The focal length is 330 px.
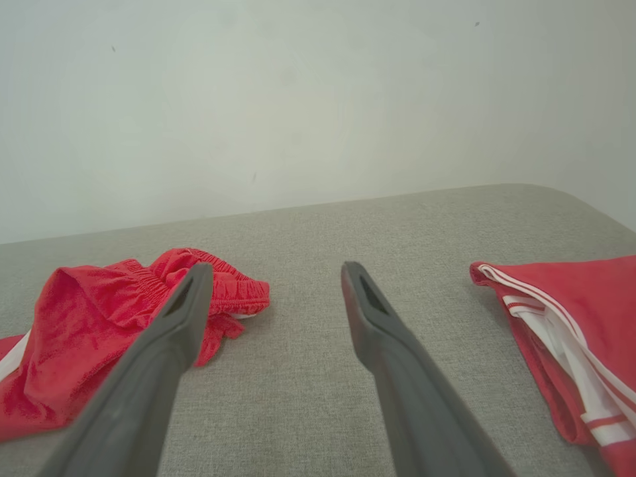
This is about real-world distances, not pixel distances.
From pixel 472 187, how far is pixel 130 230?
472mm

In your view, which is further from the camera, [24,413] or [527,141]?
[527,141]

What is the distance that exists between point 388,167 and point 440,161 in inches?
3.51

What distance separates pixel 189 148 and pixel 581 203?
56.8 centimetres

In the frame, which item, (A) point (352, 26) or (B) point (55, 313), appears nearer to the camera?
(B) point (55, 313)

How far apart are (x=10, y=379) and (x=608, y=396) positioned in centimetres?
37.1

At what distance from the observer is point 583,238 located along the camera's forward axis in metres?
0.338

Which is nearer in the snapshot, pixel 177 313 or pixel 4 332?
pixel 177 313

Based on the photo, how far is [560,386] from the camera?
195 mm

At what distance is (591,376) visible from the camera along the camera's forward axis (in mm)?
186

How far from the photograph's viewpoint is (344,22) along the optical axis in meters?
0.467

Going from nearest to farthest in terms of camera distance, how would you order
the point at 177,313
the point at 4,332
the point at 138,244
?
the point at 177,313 → the point at 4,332 → the point at 138,244

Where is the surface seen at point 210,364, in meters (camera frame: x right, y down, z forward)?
(-0.078, 0.092, 0.230)

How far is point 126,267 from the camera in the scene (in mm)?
246

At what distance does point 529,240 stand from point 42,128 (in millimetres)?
735

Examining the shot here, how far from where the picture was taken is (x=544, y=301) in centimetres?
21.1

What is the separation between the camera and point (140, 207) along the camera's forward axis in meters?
0.599

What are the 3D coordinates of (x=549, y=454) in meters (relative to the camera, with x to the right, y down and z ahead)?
(0.122, 0.113, 0.176)

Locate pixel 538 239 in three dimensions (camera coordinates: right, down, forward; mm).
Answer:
(218, 1, 339)

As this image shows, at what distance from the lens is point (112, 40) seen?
1.499ft

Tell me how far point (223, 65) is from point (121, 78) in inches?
6.57

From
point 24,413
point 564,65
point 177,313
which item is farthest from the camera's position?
point 564,65

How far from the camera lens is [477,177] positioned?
1.971 feet
